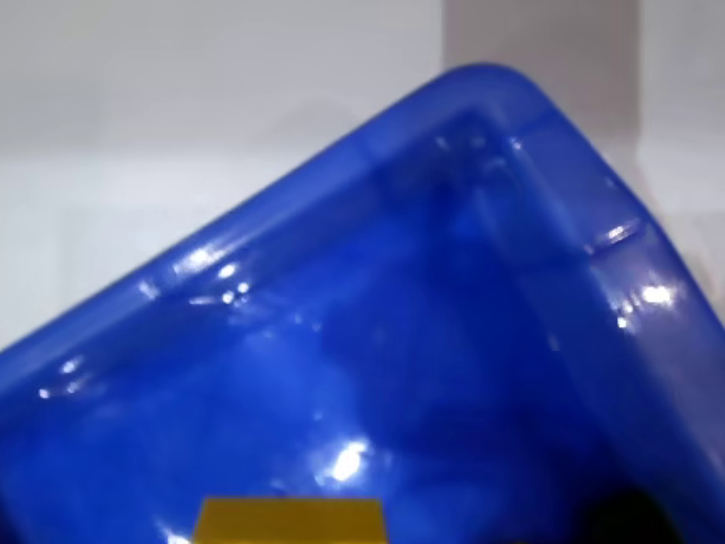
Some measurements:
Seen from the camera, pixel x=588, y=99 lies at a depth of 16.0 centimeters.
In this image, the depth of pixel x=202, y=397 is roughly 17.7 centimeters.
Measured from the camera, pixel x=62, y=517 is 18.6 centimeters away.
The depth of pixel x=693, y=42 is 15.6 centimeters.
